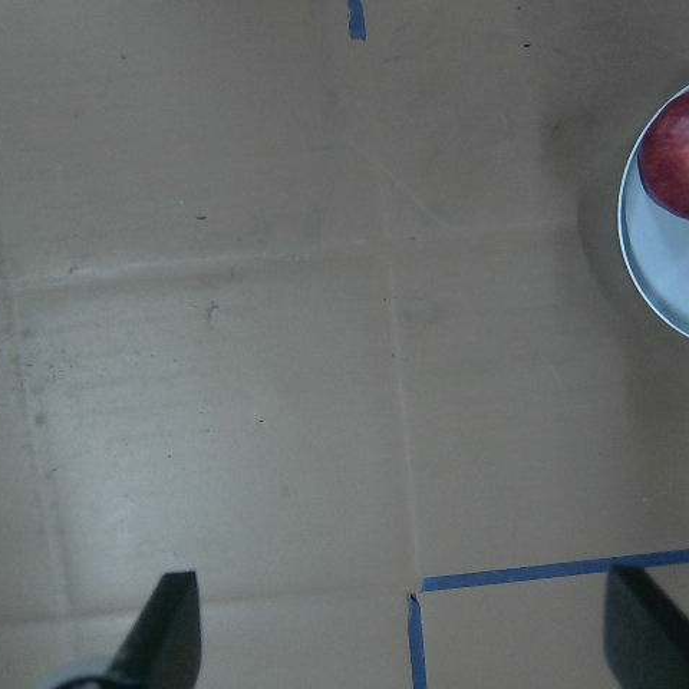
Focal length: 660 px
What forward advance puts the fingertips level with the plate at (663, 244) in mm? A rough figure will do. 287
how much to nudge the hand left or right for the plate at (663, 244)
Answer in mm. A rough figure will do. right 195
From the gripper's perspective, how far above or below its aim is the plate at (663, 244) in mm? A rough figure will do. up 98
